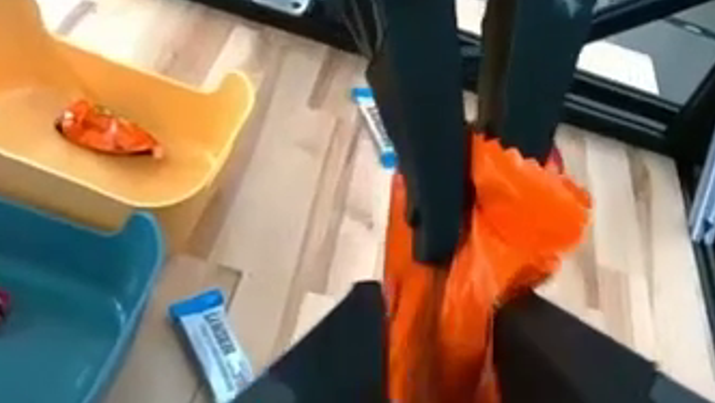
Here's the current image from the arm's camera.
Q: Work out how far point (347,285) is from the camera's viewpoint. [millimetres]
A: 489
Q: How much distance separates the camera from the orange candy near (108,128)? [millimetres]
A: 498
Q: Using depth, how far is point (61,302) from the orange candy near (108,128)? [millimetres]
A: 136
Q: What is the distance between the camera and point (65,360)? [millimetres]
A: 401
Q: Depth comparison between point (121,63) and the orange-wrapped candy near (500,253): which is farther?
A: point (121,63)
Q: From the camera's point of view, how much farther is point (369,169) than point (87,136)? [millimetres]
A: 75
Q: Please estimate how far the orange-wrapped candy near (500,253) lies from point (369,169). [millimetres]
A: 475
